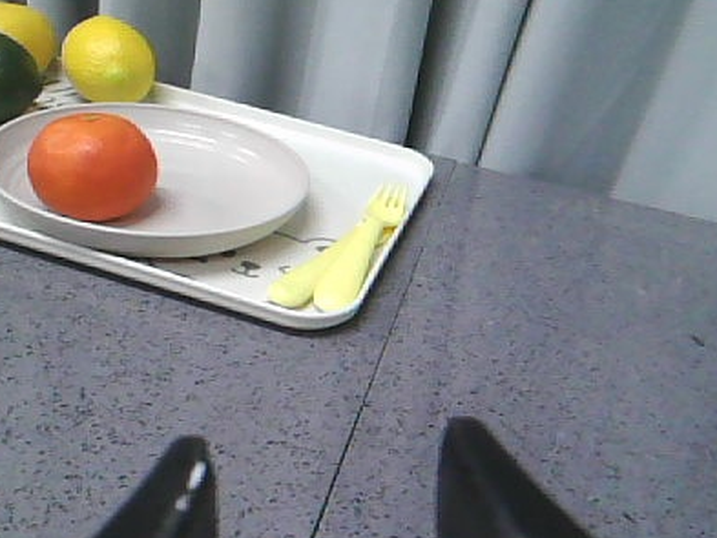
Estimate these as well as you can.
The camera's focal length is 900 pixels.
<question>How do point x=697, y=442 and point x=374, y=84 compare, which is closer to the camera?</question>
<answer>point x=697, y=442</answer>
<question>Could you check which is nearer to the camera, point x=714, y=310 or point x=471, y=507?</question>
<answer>point x=471, y=507</answer>
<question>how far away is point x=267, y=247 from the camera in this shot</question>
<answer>541 millimeters</answer>
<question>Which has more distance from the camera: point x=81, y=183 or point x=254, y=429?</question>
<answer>point x=81, y=183</answer>
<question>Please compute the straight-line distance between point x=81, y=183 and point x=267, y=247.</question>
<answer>116 millimeters</answer>
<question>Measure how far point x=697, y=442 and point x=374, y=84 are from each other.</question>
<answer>387 millimeters</answer>
